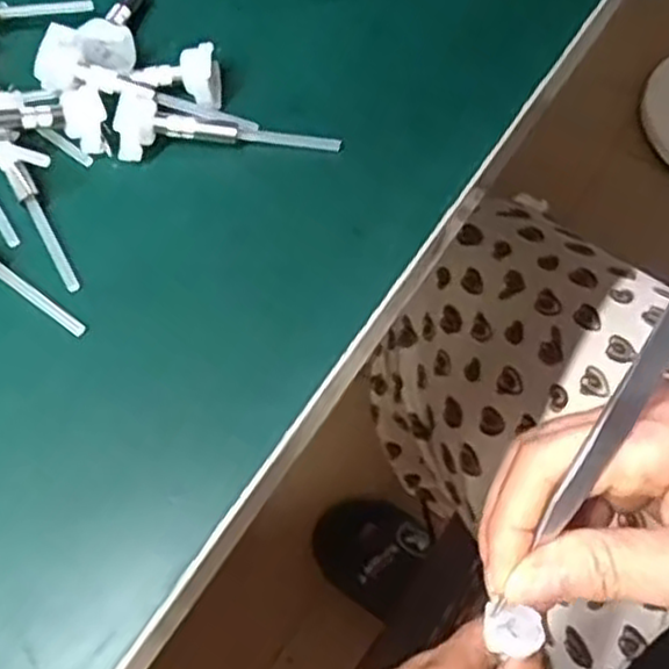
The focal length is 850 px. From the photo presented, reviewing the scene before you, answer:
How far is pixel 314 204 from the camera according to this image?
252 millimetres

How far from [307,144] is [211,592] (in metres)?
0.702

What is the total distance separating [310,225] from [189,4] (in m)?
0.100

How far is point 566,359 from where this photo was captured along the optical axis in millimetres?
485

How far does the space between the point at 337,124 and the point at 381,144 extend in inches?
0.61

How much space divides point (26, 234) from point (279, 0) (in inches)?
4.86

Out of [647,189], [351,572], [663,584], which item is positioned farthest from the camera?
[647,189]

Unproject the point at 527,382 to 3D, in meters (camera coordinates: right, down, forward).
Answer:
(0.112, 0.028, 0.491)

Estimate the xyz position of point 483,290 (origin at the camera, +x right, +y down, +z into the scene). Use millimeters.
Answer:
(93, -27, 529)

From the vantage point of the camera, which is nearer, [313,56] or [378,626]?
[313,56]

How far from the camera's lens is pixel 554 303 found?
1.659 ft

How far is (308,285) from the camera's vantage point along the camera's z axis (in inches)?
9.60

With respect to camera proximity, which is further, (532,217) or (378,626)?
(378,626)

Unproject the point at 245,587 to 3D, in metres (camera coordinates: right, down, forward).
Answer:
(-0.091, 0.259, 0.888)

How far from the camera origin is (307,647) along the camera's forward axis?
87.5 centimetres

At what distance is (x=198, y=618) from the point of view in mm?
858

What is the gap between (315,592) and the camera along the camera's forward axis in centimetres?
89.1

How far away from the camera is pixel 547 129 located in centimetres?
113.1

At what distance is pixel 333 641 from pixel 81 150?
0.725m

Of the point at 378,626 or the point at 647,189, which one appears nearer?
the point at 378,626

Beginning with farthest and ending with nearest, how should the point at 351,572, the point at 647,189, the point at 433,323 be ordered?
the point at 647,189 > the point at 351,572 > the point at 433,323

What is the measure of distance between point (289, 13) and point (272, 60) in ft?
0.084

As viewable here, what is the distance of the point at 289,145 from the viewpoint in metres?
0.258
